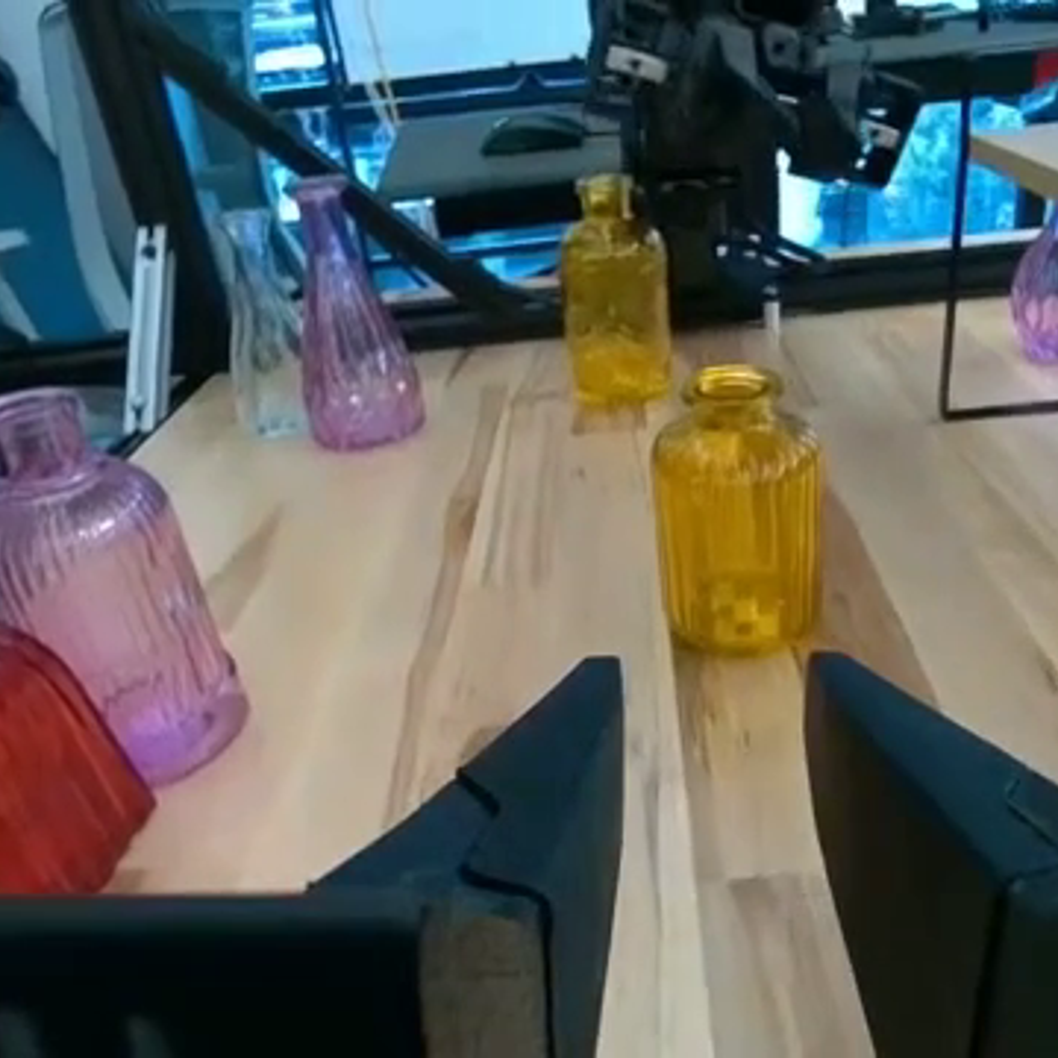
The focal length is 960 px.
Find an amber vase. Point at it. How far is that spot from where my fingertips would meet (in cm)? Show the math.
Where the fingertips would meet: at (720, 697), depth ~ 10.9 cm
Amber vase: at (736, 456), depth ~ 32.1 cm
Ahead = object depth - fingertip depth = 32.1 - 10.9 = 21.2 cm
Right of the fingertips ~ 2.6 cm
Down from the fingertips ~ -4.4 cm
Distance = sqrt(ahead**2 + right**2 + down**2) = sqrt(21.2**2 + 2.6**2 + (-4.4)**2) = 21.8 cm
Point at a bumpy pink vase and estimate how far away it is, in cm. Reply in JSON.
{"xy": [74, 559], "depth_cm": 28.6}
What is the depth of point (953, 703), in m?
0.32
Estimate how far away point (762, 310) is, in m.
0.70
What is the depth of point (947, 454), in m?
0.48
